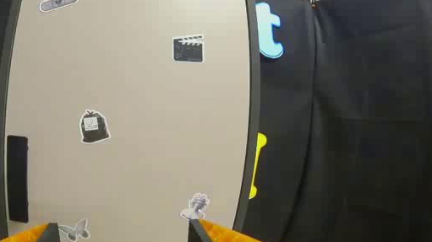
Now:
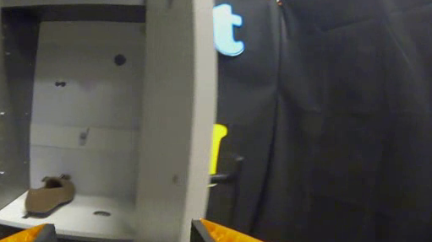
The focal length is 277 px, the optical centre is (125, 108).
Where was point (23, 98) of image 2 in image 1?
hidden
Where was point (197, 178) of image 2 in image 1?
moved
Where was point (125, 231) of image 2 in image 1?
out of view
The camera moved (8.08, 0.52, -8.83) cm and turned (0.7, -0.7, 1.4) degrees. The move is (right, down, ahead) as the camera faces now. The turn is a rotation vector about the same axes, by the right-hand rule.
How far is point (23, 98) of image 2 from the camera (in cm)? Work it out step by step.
Same point in image 1: hidden, so can't triangulate
Depth ≈ 71.2 cm
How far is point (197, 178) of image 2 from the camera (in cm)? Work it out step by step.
Same point in image 1: it moved, so can't triangulate
Depth ≈ 22.7 cm
